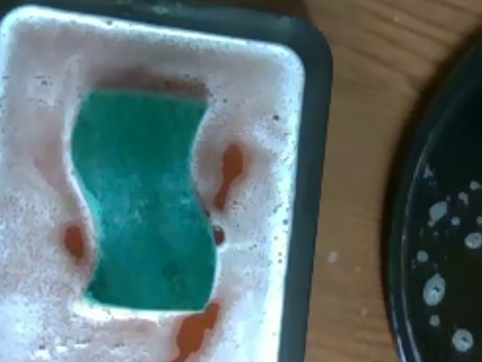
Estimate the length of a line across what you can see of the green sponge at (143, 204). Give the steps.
Real size ≈ 11.8 cm
Opposite edges: (135, 93), (152, 308)
Apparent size = sqrt((152 - 135)^2 + (308 - 93)^2) = 216 px
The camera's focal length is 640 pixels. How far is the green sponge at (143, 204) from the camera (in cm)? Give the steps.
Depth = focal length * real size / apparent size = 640 * 11.8 / 216 = 35.0 cm
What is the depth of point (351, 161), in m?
0.389
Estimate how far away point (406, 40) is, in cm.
39.9
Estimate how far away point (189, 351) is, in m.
0.352
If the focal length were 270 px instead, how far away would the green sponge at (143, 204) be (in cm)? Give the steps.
Depth = focal length * real size / apparent size = 270 * 11.8 / 216 = 14.8 cm
